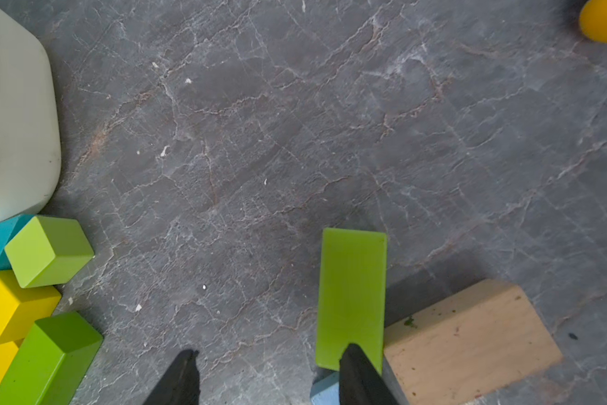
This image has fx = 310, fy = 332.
Would lining up on the flat green slab mean heading right? Write 1 for yes and 0 for no. -> 1
Would moving the gripper 0.03 m in its pointing direction leave it still before the flat green slab? Write 1 for yes and 0 for no. -> 1
how much do we shift the wrist sideways to center the fingers on the tan block
I need it in m. A rough figure will do. -> Right by 0.08 m.
